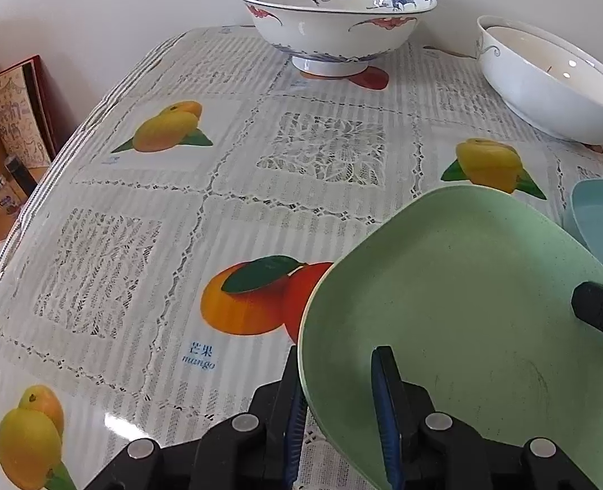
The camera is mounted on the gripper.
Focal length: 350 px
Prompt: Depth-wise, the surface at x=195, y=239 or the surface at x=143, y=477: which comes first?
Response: the surface at x=143, y=477

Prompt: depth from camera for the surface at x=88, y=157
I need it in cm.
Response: 24.1 cm

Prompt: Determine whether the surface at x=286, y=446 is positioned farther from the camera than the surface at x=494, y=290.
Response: nope

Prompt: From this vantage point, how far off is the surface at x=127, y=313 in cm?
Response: 16.6 cm

